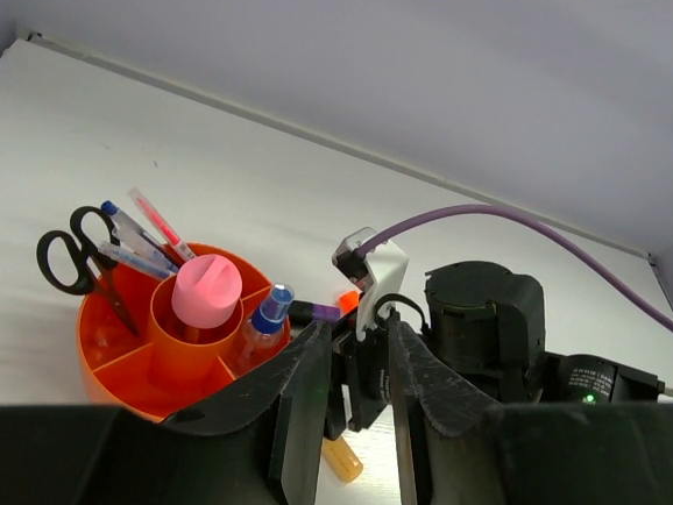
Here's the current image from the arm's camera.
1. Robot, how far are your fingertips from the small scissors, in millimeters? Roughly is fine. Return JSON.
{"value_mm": 255}
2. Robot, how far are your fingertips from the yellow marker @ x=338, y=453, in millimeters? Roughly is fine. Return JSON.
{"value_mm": 303}
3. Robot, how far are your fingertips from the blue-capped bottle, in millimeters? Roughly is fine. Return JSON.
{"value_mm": 213}
